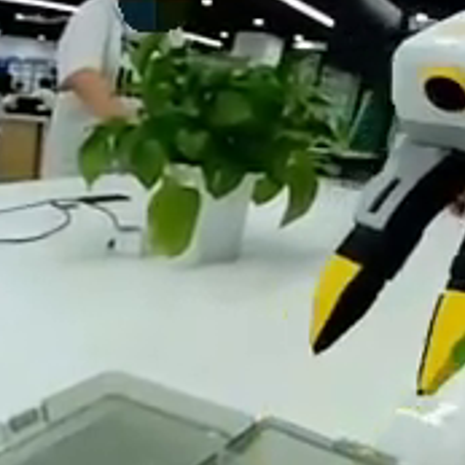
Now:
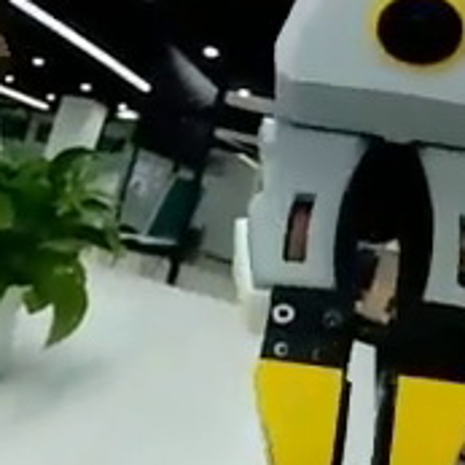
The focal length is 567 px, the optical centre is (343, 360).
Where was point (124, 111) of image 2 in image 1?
[301, 42]
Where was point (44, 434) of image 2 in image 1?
[284, 296]
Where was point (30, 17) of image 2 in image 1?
out of view
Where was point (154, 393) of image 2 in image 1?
hidden
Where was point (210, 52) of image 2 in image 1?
out of view
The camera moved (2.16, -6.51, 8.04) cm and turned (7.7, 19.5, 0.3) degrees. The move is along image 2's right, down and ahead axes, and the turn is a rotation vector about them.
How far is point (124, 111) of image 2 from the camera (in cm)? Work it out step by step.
In image 1: (301, 42)
Lens distortion: too large to triangulate
Depth: about 495.9 cm
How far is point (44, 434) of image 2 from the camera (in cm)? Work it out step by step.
In image 1: (284, 296)
Lens distortion: too large to triangulate
Depth: about 53.2 cm
